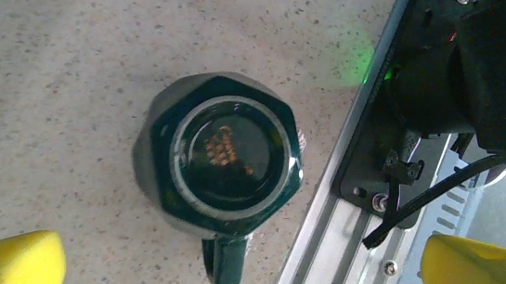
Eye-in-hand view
Sweeping a sheet leftward across the whole view, which ends up covered first: the dark green mug at (224, 152) or the metal rail at (330, 266)?
[A] the metal rail
[B] the dark green mug
Answer: A
To stack the metal rail at (330, 266) on top of the dark green mug at (224, 152), which way across the picture must the metal rail at (330, 266) be moved, right or left?
[A] left
[B] right
Answer: A
To get the dark green mug at (224, 152) sharp after focusing on the metal rail at (330, 266), would the focus have to move farther out?
[A] yes
[B] no
Answer: B
